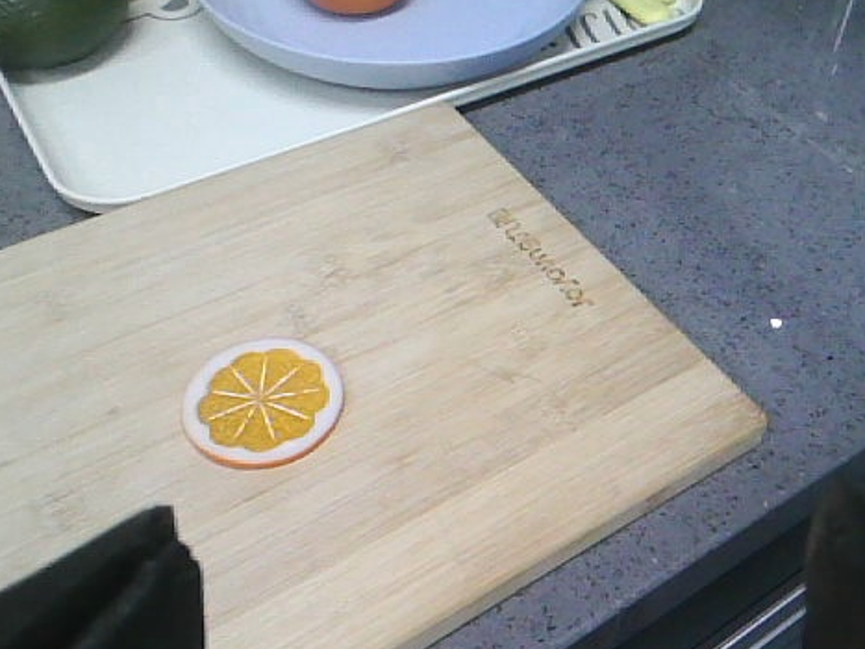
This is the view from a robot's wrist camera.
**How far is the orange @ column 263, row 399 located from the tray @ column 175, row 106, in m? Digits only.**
0.217

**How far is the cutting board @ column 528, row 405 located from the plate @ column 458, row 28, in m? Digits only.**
0.281

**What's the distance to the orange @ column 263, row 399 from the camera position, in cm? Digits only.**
33.6

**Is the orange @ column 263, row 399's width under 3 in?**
Yes

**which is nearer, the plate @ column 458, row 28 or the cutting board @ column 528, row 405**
cutting board

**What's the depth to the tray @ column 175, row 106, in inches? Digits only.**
18.5

